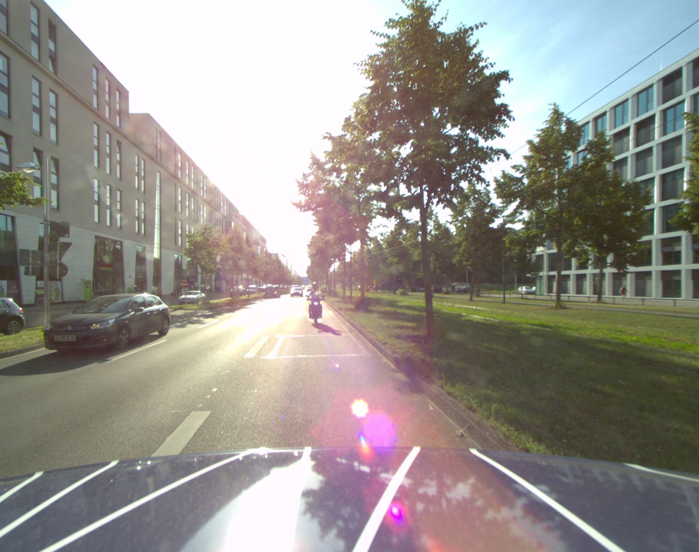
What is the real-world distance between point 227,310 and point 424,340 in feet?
58.5

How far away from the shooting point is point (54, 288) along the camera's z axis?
24523mm

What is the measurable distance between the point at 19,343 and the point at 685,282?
169 feet

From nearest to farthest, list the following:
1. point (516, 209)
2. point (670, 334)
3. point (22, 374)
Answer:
point (22, 374) < point (670, 334) < point (516, 209)

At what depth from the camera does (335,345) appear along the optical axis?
8.88 m

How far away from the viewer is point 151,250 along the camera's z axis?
135 ft

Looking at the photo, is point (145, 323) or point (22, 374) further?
point (145, 323)

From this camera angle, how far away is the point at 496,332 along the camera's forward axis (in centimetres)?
1134

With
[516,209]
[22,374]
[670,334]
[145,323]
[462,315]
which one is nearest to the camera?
[22,374]

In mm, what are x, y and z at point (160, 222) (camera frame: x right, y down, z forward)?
(-28228, -7900, 44675)

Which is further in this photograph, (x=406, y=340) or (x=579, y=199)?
(x=579, y=199)

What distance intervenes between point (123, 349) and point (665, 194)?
5090 centimetres

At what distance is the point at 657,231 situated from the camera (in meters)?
39.5

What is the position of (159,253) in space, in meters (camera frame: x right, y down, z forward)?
(-27.97, -3.37, 43.71)

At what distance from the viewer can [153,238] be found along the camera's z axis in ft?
137

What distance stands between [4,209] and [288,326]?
31.9 ft

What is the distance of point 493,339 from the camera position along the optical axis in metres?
9.77

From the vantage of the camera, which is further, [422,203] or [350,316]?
[350,316]

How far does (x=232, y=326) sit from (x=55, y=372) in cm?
726

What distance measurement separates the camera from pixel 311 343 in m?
9.23

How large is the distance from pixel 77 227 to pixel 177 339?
27062 millimetres

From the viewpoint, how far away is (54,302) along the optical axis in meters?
24.5

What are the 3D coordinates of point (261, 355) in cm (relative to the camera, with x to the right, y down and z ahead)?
(-222, 197, 765)
